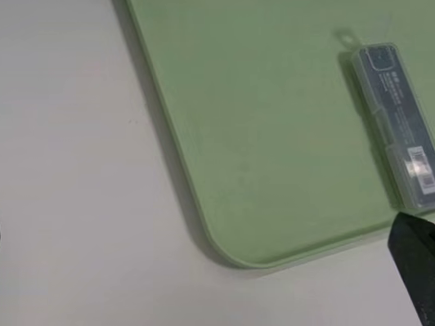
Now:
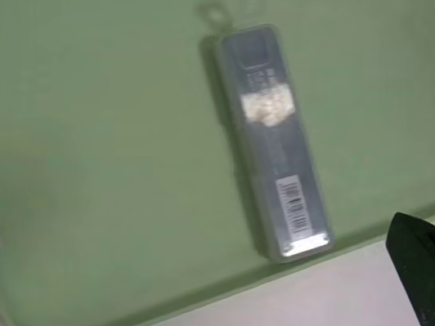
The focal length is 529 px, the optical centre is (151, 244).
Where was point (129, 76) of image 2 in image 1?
[290, 74]
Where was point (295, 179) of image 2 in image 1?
[421, 149]
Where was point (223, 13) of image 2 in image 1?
[352, 37]
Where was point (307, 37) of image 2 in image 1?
[411, 59]
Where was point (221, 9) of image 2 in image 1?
[351, 35]
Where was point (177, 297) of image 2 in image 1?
[336, 237]
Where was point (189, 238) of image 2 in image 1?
[341, 192]
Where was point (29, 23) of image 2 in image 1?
[219, 33]
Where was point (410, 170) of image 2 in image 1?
out of view
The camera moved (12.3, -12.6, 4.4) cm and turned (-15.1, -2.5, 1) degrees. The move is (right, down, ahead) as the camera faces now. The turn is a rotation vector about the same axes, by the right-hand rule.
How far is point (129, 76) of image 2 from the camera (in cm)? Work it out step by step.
Same point in image 1: (290, 74)
Lens distortion: small
Corrected for the turn = (290, 74) rotated by (15.1, 2.5, -1) degrees = (331, -105)
Disparity in x = 331 - 129 = 202 px
Pixels from centre = 331 - 151 = 180 px
Depth = (focal length * move right - pixels from centre * move ahead) / disparity = (529 * 12.3 - 180 * 4.4) / 202 = (6506.7 - 792) / 202 = 5714.7 / 202 = 28.3 cm
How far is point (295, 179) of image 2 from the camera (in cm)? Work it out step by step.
Same point in image 1: (421, 149)
Lens distortion: small
Corrected for the turn = (421, 149) rotated by (15.1, 2.5, -1) degrees = (474, -16)
Disparity in y = -16 - 179 = -195 px
Pixels from centre = -16 - 244 = -260 px
Depth = (focal length * move down - pixels from centre * move ahead) / disparity = (529 * (-12.6) - (-260) * 4.4) / (-195) = (-6665.4 - (-1144)) / (-195) = -5521.4 / (-195) = 28.3 cm
